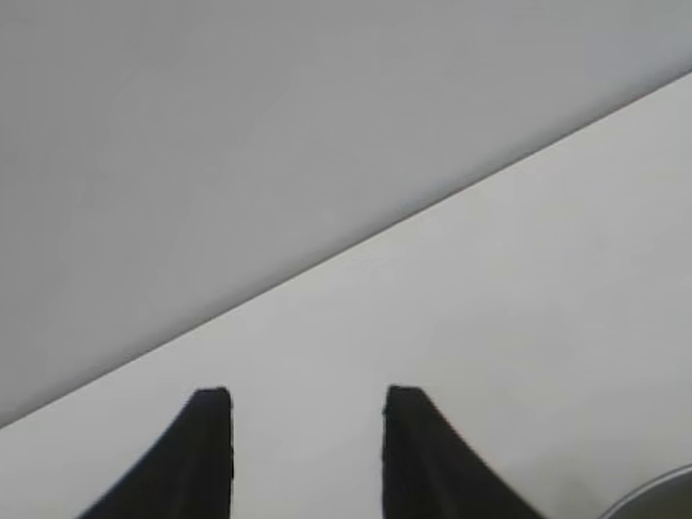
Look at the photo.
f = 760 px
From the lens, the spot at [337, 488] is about 40.3 cm away.
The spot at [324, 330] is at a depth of 47.4 cm.
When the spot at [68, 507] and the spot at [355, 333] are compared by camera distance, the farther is the spot at [355, 333].
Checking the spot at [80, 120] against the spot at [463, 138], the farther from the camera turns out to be the spot at [463, 138].
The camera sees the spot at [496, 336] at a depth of 46.1 cm.
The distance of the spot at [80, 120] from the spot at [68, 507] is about 21.0 cm.
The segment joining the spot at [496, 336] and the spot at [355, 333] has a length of 8.4 cm.
